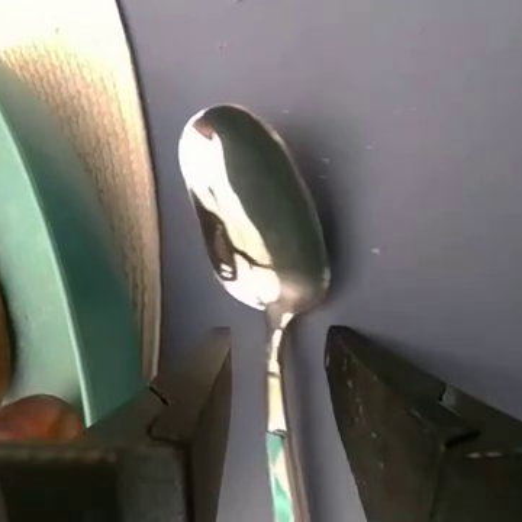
- Along the gripper frame's vertical axis, how far is the spoon from where the gripper points?
- up by 3.7 cm
- How far must I translate sideways so my jaws align with the spoon?
- left by 0.8 cm
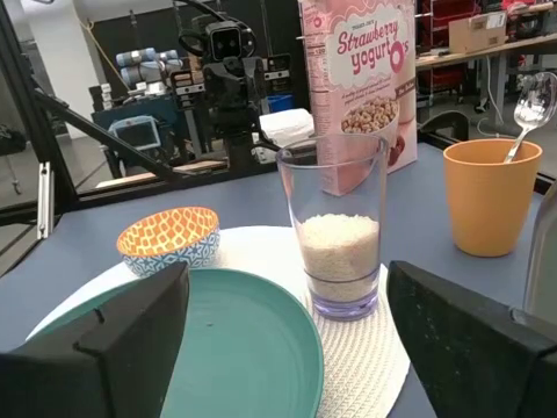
- Along the gripper frame's vertical axis, how far is the spoon from where the gripper points?
- up by 2.2 cm
- How far must I translate sideways so my jaws align with the bowl located at x=172, y=237?
- left by 10.5 cm
